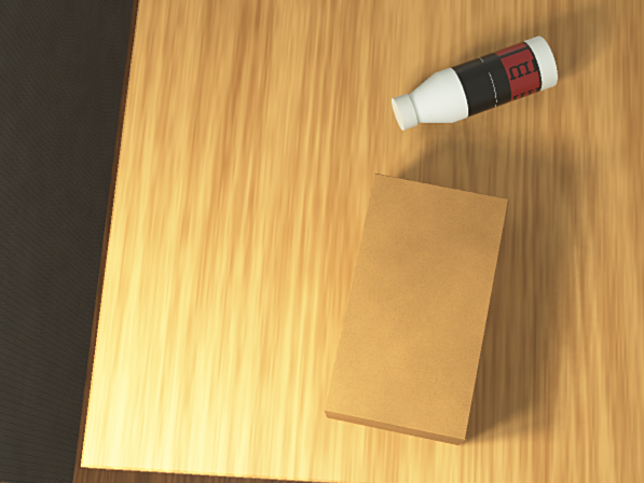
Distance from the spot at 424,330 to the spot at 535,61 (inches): 10.3
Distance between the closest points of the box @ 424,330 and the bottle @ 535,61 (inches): 2.3
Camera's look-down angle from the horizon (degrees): 74
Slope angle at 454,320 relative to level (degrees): 0
